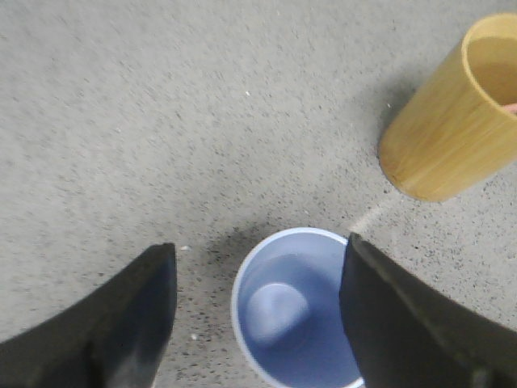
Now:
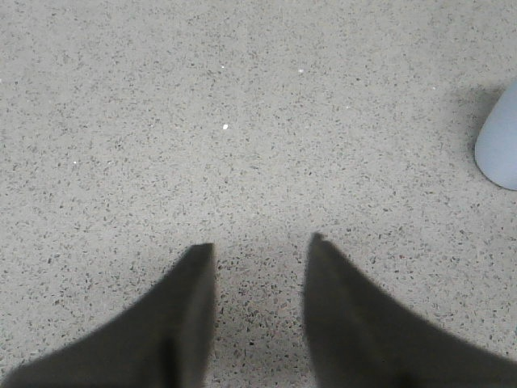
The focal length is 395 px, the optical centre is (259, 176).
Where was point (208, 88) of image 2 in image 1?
out of view
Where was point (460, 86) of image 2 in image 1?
[217, 237]
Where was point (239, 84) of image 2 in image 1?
out of view
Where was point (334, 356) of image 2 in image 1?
on the gripper
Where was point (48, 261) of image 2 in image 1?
out of view
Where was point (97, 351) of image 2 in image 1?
on the gripper
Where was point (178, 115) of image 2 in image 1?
out of view
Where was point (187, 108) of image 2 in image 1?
out of view
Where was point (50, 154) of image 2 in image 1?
out of view
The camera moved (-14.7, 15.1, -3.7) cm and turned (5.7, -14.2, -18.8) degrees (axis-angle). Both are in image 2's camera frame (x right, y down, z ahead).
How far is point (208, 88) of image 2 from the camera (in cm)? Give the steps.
In image 1: out of view, so can't triangulate
Depth by eye ≈ 32.7 cm
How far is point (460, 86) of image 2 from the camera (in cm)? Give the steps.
In image 1: (217, 237)
Lens distortion: small
Without the rotation = (217, 237) rotated by (-5.7, 14.2, 18.8) degrees = (289, 276)
Parallax in y = 276 - 86 = 190 px
Pixels from centre = 276 - 176 = 100 px
Depth = (focal length × move down - pixels from centre × move ahead) / parallax = (395 × 15.1 - 100 × (-3.7)) / 190 = (5964.5 - (-370)) / 190 = 6334.5 / 190 = 33.3 cm
